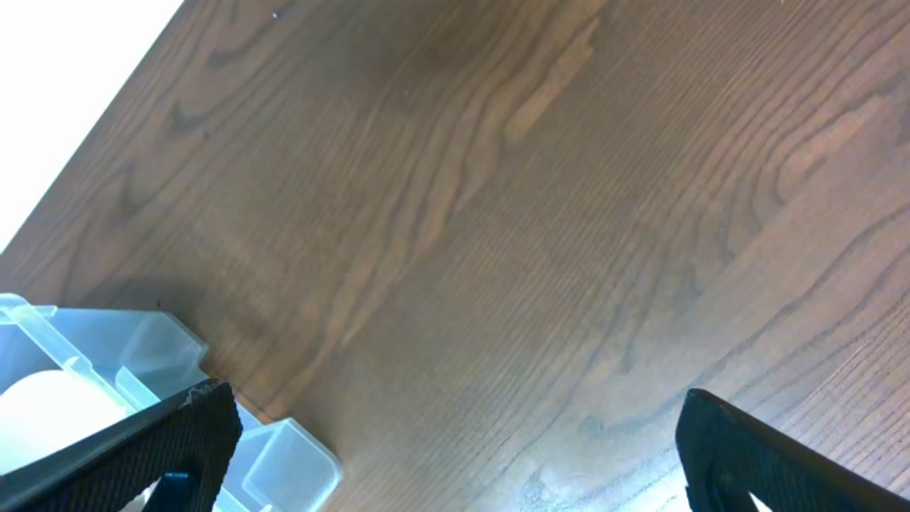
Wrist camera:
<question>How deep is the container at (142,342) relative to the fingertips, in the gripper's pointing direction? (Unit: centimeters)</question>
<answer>24.5 centimeters</answer>
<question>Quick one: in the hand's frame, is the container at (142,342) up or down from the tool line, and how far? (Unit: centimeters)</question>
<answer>15.5 centimeters down</answer>
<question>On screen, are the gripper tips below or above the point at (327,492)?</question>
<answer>above</answer>
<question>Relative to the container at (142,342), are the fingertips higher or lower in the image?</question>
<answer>lower</answer>
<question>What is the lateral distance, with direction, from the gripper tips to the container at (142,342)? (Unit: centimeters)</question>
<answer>26.0 centimeters to the left</answer>
